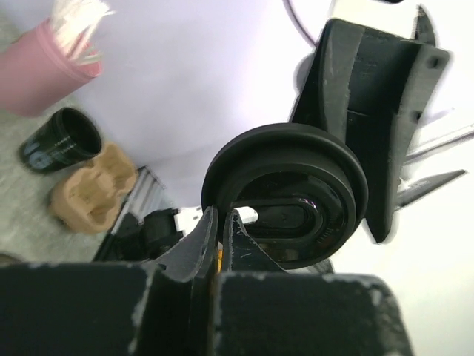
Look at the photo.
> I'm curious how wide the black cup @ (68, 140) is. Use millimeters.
Around 73 mm across.
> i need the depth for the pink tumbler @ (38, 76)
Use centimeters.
Maybe 46.3 cm.
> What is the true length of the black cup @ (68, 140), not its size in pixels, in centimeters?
close to 12.1 cm
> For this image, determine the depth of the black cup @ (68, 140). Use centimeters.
Looks like 44.2 cm.
